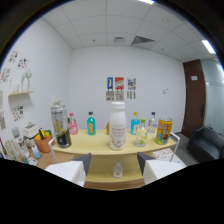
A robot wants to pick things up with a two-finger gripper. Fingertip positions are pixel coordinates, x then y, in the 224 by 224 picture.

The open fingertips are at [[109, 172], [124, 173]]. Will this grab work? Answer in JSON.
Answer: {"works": false, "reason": "misses"}

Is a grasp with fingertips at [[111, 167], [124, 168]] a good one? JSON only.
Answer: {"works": true}

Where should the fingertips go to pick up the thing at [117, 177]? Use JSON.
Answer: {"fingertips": [[112, 167], [123, 168]]}

